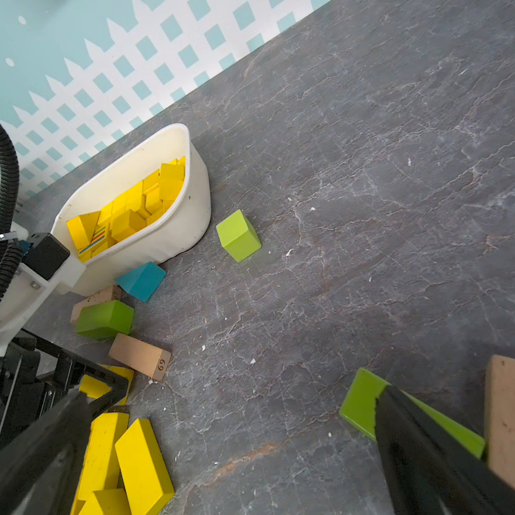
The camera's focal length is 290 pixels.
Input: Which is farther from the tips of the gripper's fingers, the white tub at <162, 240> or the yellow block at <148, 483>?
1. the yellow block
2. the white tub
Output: 2. the white tub
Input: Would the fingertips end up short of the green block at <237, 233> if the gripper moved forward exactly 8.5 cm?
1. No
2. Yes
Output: 2. Yes
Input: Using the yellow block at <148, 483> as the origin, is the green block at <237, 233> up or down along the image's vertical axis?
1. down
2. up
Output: 2. up
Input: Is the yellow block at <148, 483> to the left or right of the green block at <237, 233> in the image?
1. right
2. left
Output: 2. left
